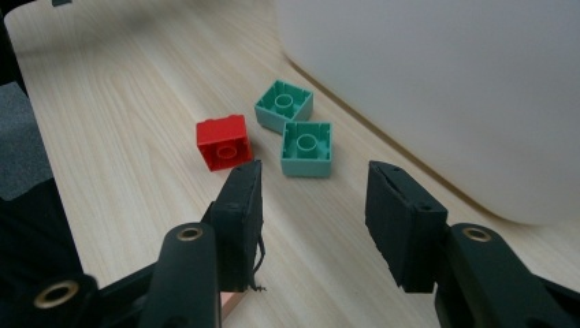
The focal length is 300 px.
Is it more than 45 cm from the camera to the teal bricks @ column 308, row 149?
no
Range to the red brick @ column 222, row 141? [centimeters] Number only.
18.5
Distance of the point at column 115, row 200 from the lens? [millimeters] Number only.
201
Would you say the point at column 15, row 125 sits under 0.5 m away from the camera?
no
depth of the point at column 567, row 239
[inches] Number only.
6.6
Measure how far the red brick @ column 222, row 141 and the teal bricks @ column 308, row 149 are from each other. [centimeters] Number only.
5.4
